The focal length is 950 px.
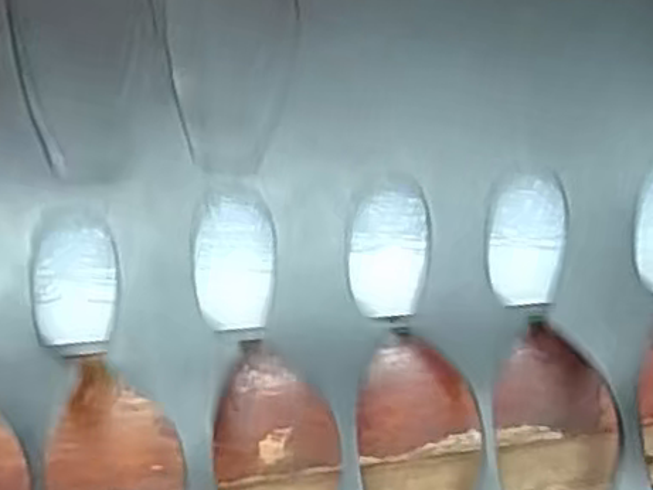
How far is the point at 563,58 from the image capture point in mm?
491

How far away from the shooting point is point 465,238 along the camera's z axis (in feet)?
1.593

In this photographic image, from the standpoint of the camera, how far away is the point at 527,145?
49.0 centimetres

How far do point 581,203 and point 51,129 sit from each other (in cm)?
26.8

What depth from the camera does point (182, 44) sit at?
0.483 meters

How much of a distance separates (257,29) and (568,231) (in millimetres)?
187

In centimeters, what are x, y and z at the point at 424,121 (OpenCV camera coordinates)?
(5.0, -6.1, 48.8)

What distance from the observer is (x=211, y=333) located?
18.90 inches

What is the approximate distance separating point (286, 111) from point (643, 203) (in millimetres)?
189

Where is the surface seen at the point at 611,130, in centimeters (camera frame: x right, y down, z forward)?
(14.7, -5.7, 49.0)

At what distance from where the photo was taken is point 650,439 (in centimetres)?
50.8

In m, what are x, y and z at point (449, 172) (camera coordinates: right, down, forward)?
(0.064, -0.036, 0.487)

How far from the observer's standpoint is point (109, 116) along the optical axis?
1.585ft

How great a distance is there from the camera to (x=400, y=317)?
19.09 inches

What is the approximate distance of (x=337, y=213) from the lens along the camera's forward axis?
1.588 ft
